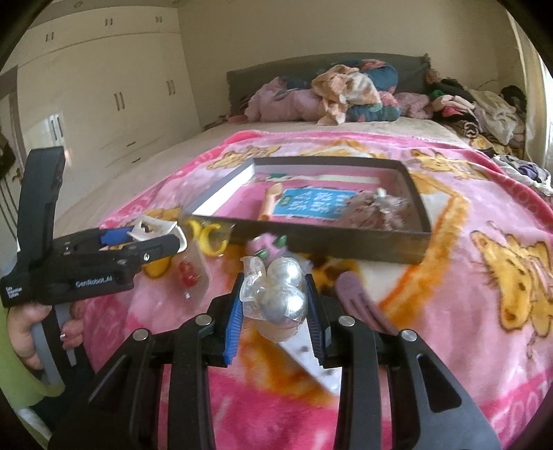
1. How far is the point at (229, 106) from me, looking through this camera?
2374 millimetres
2. Which is at a greater distance from the camera, the point at (165, 75) or the point at (274, 114)?
The point at (165, 75)
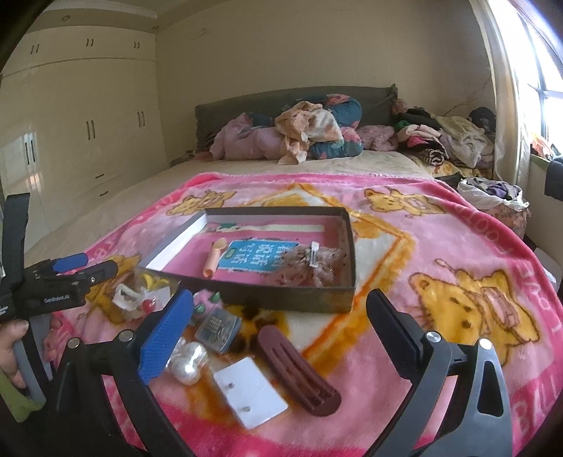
3. How far is the point at (205, 341) from me, looking through this camera?
181 millimetres
4. Which is at a greater distance from the camera, the point at (420, 89) or the point at (198, 216)?
The point at (420, 89)
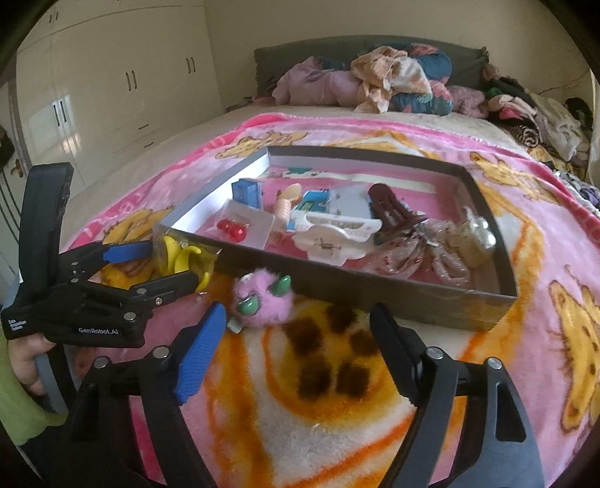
5. How far is the point at (185, 357) from me, looking through this camera?
68 millimetres
6. Which is at a greater distance from the camera, the point at (389, 245) or the point at (416, 187)?
The point at (416, 187)
